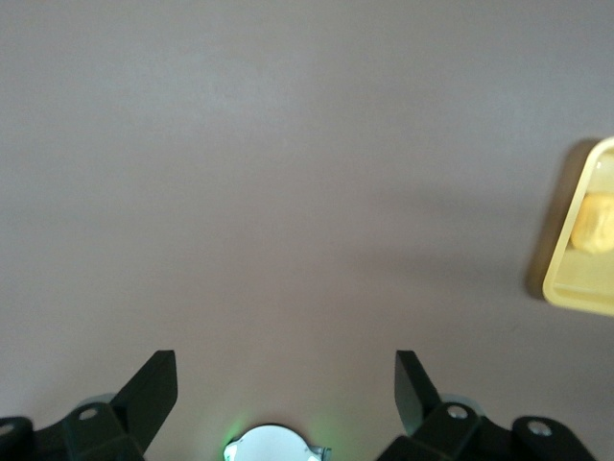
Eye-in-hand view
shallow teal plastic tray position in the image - No shallow teal plastic tray visible
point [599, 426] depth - 64.4 centimeters
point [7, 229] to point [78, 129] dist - 23.1 centimeters
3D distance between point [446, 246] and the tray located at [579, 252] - 20.8 centimeters
